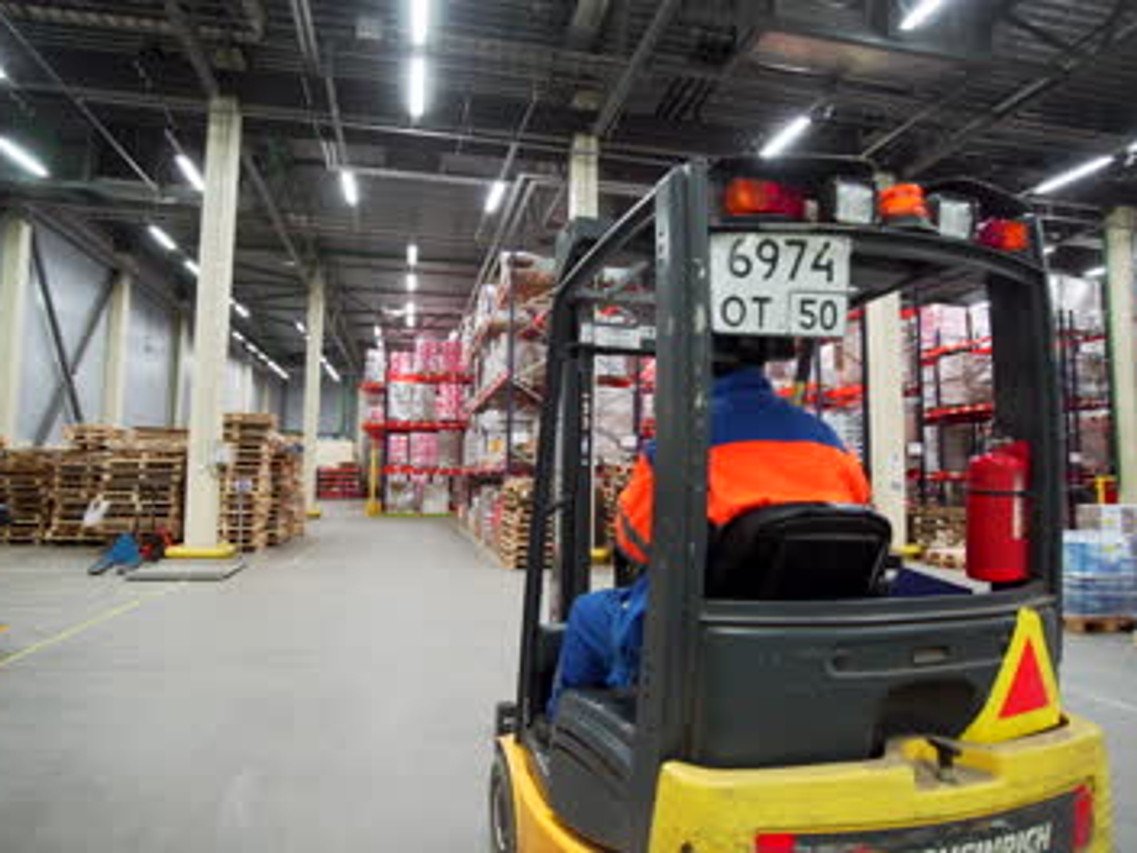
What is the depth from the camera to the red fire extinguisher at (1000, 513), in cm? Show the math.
Edges: (996, 445), (996, 585)
True size parallel to the image plane ≈ 37.0 cm
Size in pixels = 585 − 445 = 140 px
Focal length ≈ 640 px
Depth = focal length × true size ÷ size in pixels = 640 × 37.0 ÷ 140 = 169.1 cm
